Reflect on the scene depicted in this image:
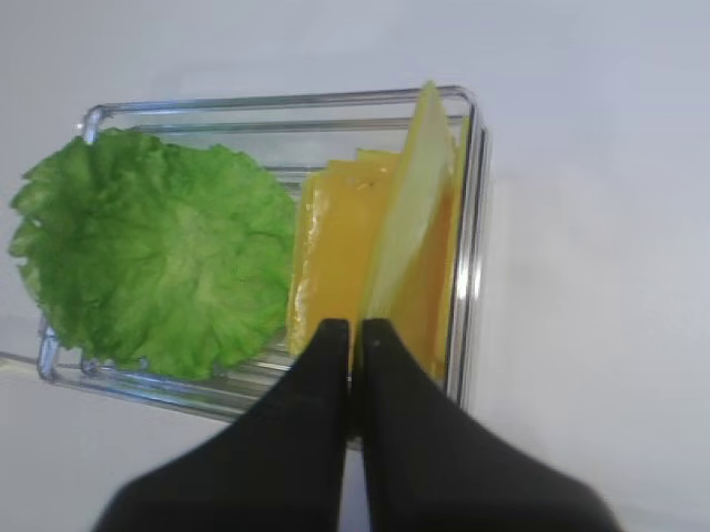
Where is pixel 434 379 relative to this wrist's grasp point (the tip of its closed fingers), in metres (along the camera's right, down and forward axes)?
(0.027, 0.021, 0.069)

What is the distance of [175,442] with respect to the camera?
0.30 m

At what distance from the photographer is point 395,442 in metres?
0.07

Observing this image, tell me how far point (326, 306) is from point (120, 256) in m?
0.11

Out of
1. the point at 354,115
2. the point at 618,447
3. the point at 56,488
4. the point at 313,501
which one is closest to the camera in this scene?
the point at 313,501

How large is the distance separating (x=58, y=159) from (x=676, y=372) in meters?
0.28

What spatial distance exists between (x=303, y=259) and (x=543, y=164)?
0.392 feet

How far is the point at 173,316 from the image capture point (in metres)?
0.27

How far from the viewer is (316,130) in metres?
0.29

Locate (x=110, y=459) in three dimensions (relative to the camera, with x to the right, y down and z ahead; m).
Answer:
(-0.141, 0.120, 0.311)

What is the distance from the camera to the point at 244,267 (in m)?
0.27

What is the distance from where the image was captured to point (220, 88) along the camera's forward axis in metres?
0.33

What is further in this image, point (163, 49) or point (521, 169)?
point (163, 49)

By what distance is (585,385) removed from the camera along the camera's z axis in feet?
0.75

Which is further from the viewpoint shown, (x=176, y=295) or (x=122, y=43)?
(x=122, y=43)

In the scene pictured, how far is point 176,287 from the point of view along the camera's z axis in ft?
0.90

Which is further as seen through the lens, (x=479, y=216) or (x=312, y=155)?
(x=312, y=155)

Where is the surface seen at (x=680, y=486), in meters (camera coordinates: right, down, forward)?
(0.124, 0.091, 0.210)

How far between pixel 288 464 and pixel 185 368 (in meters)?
0.21

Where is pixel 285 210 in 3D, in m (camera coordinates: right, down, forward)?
(-0.036, -0.019, 0.268)

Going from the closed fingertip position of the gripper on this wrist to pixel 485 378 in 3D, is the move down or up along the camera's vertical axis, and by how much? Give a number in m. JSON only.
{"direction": "down", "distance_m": 0.033}

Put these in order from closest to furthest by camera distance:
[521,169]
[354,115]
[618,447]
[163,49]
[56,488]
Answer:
[618,447] < [521,169] < [354,115] < [56,488] < [163,49]

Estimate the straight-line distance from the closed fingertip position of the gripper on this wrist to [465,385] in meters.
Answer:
0.12

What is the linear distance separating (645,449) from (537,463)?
0.614ft

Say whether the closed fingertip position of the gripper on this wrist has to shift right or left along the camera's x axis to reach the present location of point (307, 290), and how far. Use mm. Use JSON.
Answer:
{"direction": "left", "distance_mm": 22}

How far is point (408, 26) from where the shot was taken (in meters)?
0.29

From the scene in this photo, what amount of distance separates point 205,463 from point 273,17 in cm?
31.3
